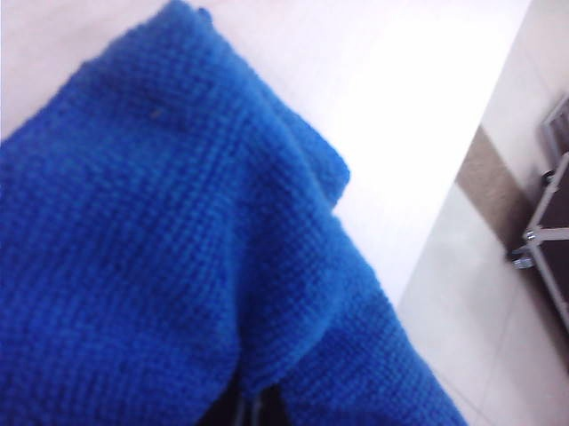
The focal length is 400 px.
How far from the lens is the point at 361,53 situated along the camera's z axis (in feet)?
0.47

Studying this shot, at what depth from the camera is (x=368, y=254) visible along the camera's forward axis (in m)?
0.14

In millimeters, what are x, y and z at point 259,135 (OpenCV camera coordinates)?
(-6, -15, 78)

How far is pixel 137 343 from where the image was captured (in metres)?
0.07

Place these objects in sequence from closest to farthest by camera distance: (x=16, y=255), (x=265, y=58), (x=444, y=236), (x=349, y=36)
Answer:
(x=16, y=255), (x=265, y=58), (x=349, y=36), (x=444, y=236)

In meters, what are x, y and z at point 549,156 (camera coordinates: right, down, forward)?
(1.189, -0.266, 1.872)

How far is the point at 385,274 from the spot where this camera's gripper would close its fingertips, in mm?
64

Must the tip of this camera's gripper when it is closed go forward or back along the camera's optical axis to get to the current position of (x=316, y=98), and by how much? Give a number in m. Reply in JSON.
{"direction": "forward", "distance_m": 0.035}

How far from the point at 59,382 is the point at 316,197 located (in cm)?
5.7

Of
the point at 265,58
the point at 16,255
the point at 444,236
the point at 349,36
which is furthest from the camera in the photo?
the point at 444,236

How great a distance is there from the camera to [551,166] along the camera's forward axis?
1.87 meters

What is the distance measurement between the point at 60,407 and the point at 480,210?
63.70 inches

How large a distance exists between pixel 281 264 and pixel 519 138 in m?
1.94

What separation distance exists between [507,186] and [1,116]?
1808mm

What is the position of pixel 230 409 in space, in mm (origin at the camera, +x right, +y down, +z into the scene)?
(-12, 38, 79)

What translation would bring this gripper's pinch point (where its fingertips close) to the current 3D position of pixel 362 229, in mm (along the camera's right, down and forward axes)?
(33, -33, 41)

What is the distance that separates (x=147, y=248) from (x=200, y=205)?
0.01 metres

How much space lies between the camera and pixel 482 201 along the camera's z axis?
1.52 metres

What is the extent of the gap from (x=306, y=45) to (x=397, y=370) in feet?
0.32

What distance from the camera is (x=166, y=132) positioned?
0.07 meters

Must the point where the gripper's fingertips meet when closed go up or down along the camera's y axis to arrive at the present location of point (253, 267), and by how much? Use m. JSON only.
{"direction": "up", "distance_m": 0.027}

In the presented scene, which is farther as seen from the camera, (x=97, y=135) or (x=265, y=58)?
(x=265, y=58)

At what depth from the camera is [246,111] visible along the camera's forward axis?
0.253ft

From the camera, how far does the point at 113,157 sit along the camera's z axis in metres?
0.07

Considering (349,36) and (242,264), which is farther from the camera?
(349,36)

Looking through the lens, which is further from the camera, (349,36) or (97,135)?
(349,36)

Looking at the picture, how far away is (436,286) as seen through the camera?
1.32m
